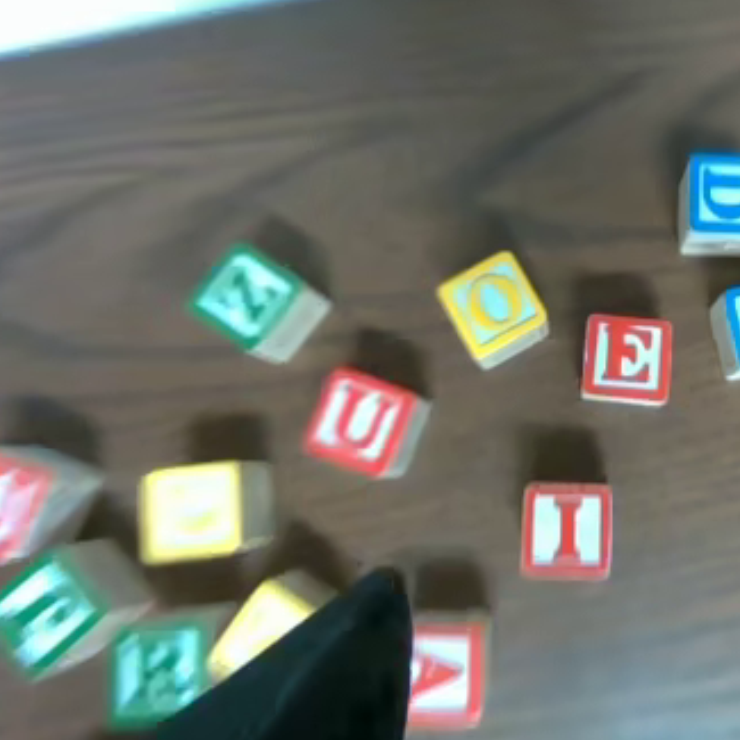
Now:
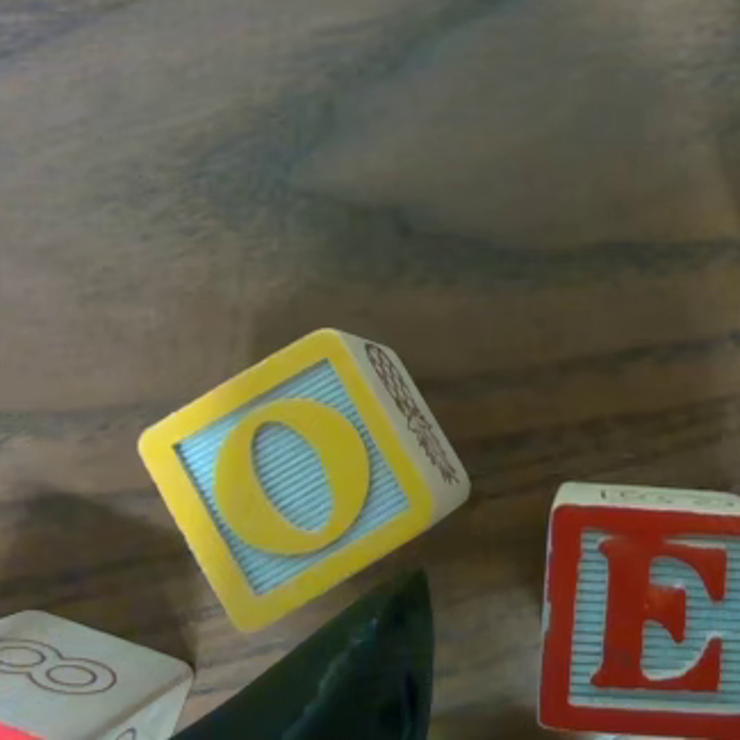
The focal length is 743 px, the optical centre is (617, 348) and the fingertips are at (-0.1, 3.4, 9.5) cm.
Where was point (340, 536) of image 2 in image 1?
[513, 323]
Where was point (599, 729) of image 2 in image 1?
[604, 394]
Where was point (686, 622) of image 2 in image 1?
[637, 355]
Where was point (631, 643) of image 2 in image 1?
[617, 363]
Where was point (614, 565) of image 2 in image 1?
[610, 336]
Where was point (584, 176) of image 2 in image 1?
[600, 200]
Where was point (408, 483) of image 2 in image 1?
[537, 307]
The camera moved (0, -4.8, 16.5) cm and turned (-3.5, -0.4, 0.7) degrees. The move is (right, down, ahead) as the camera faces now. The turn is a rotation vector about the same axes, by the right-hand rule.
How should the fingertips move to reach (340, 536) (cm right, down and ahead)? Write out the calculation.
Same point in image 1: (513, 323)
Lens distortion: small
With the camera's turn undone = (513, 323) rotated by (3.5, 0.4, -0.7) degrees = (517, 279)
Parallax in y = 279 − 536 = -257 px
Pixels from centre = 279 − 348 = -69 px
Depth = (focal length × move down − pixels from centre × move ahead) ÷ parallax = (743 × (-4.8) − (-69) × 16.5) ÷ (-257) = (-3566.4 − (-1138.5)) ÷ (-257) = -2427.9 ÷ (-257) = 9.4 cm
Right of the camera = (x − centre x) × depth ÷ focal length = (340 − 617) × 9.4 ÷ 743 = -3.5 cm
Down from the camera = (y − centre y) × depth ÷ focal length = (536 − 348) × 9.4 ÷ 743 = 2.4 cm
From the fingertips = (right, down, depth) − fingertips = (-3.5, 2.4, 9.4) − (-0.1, 3.4, 9.5) = (-3.4, -1.0, -0.1) cm
Between the fingers? maybe
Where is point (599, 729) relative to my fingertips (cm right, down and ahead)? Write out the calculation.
Same point in image 1: (604, 394)
Lens distortion: small
With the camera's turn undone = (604, 394) rotated by (3.5, 0.4, -0.7) degrees = (609, 349)
Parallax in y = 349 − 729 = -380 px
Pixels from centre = 349 − 348 = 1 px
Depth = (focal length × move down − pixels from centre × move ahead) ÷ parallax = (743 × (-4.8) − 1 × 16.5) ÷ (-380) = (-3566.4 − 16.5) ÷ (-380) = -3582.9 ÷ (-380) = 9.4 cm
Right of the camera = (x − centre x) × depth ÷ focal length = (599 − 617) × 9.4 ÷ 743 = -0.2 cm
Down from the camera = (y − centre y) × depth ÷ focal length = (729 − 348) × 9.4 ÷ 743 = 4.8 cm
From the fingertips = (right, down, depth) − fingertips = (-0.2, 4.8, 9.4) − (-0.1, 3.4, 9.5) = (-0.1, 1.4, -0.1) cm
Between the fingers? maybe
